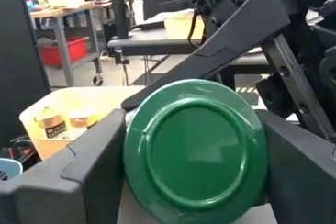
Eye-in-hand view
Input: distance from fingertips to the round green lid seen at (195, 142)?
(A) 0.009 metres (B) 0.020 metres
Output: B
